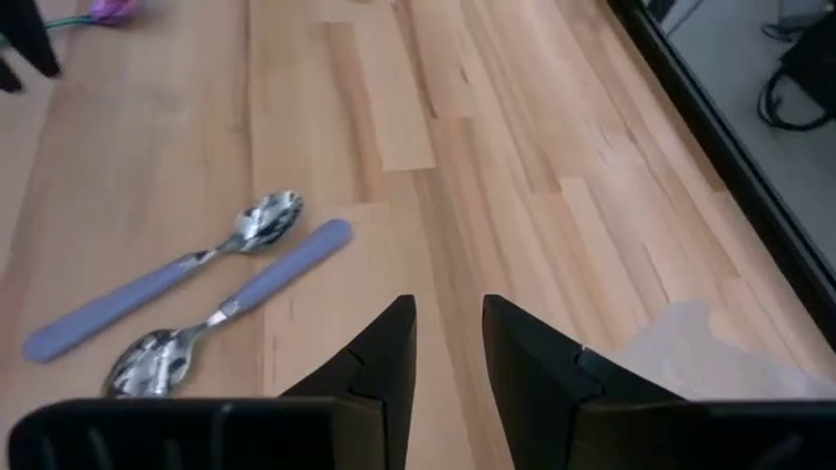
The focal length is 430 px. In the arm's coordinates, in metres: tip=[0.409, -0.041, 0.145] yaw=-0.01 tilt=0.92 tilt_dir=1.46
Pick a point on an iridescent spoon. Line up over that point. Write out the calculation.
Iridescent spoon: at (268, 219)
Going straight down, the gripper lands at: (397, 412)
Offset right in the image: about -0.087 m
Offset up in the image: about 0.108 m
Image right, in the arm's axes = (cos(yaw), sin(yaw)) = (cos(-0.01), sin(-0.01)) = (1.000, -0.010)
Image up, in the arm's axes = (-sin(yaw), cos(yaw)) = (0.010, 1.000)
Move = offset right * image right + offset up * image up = -0.087 * (1.000, -0.010) + 0.108 * (0.010, 1.000) = (-0.086, 0.109) m
Goal = tip + move = (0.409, -0.041) + (-0.086, 0.109) = (0.323, 0.068) m
Distance to move = sqrt((-0.086)^2 + 0.109^2) = 0.139 m
Lined up already (within 0.02 m)? 0.139 >= 0.02, so no
